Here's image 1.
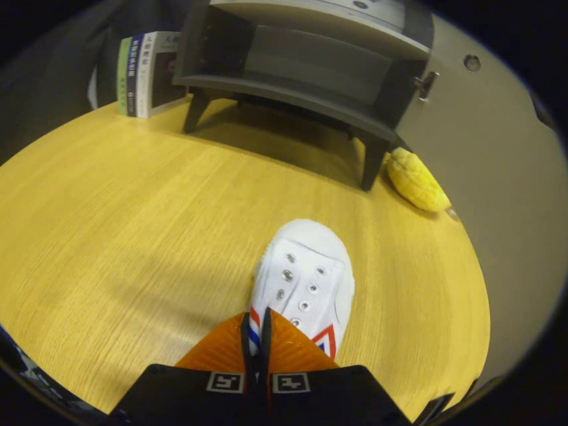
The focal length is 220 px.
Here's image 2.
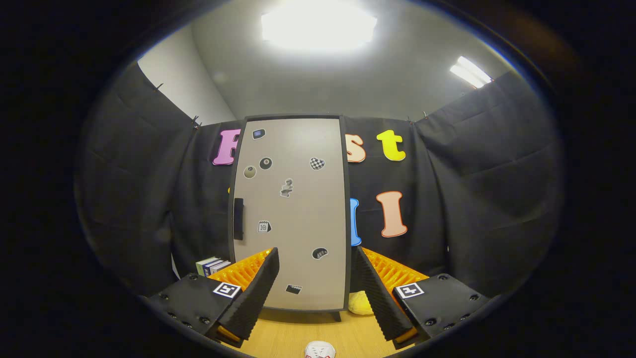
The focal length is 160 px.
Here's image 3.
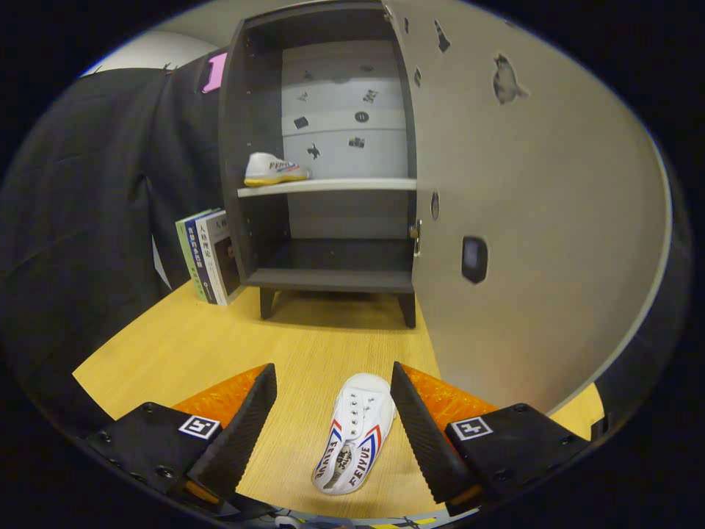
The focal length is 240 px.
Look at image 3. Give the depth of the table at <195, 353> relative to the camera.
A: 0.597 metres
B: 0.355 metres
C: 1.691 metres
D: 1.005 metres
B
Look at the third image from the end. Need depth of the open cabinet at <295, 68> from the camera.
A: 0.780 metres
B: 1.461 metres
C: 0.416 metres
C
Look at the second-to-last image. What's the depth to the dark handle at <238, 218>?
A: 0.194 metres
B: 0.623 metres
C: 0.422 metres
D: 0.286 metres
C
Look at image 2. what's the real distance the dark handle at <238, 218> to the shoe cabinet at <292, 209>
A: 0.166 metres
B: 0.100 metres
A
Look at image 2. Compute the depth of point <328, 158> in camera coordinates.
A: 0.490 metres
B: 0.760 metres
A
